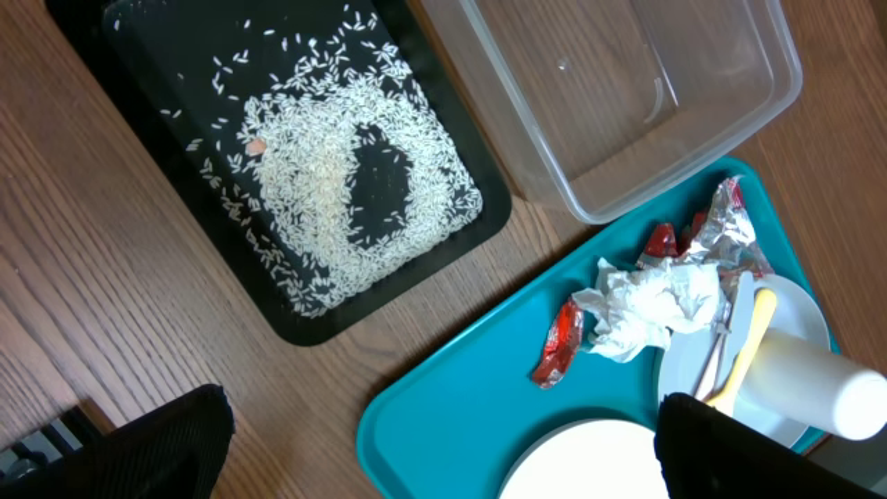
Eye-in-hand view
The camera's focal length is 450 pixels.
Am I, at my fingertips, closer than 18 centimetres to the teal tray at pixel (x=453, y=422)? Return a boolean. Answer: False
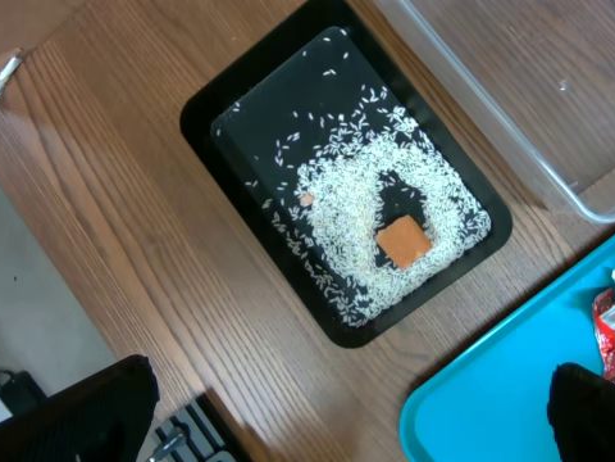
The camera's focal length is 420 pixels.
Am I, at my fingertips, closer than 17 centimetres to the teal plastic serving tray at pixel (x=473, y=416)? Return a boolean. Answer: False
